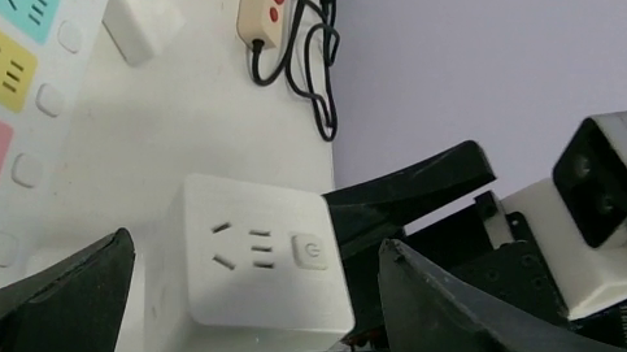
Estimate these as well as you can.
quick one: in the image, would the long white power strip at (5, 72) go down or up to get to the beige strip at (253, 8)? Up
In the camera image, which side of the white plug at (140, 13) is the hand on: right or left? Right
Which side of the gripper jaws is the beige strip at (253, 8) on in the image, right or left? Left
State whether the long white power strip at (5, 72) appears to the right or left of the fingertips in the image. Left
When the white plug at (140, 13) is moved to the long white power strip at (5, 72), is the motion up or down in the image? Down
